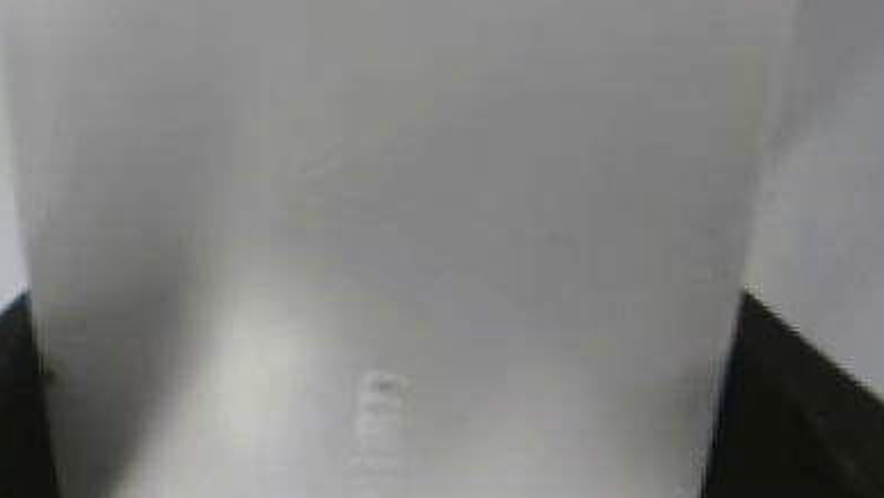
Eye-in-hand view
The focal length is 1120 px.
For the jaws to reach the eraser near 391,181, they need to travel 0.1 centimeters to the right, 2.9 centimeters up and 1.7 centimeters back.
